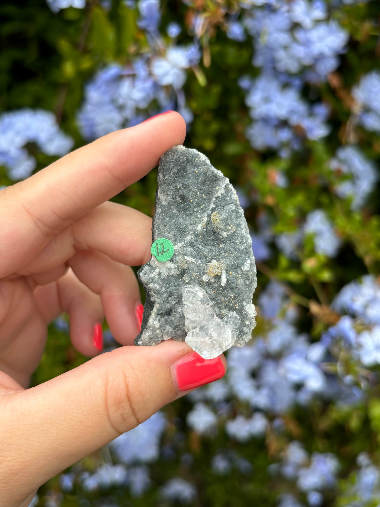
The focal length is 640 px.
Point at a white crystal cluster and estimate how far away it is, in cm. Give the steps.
Pixel: (207, 324)
Edges: (185, 286), (223, 351)
Span in pixels = √((223 − 185)² + (351 − 286)²) = 75 px
Actual span ≈ 2.2 cm
Depth = focal length × actual span ÷ span in pixels = 640 × 2.2 ÷ 75 = 18.8 cm
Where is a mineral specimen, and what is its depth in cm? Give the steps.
Pixel: (197, 260)
Edges: (191, 150), (204, 357)
Span in pixels = √((204 − 191)² + (357 − 150)²) = 207 px
Actual span ≈ 6.1 cm
Depth = focal length × actual span ÷ span in pixels = 640 × 6.1 ÷ 207 = 18.9 cm
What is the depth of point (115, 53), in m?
0.24
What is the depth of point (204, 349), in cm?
18.2
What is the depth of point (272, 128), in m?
0.26
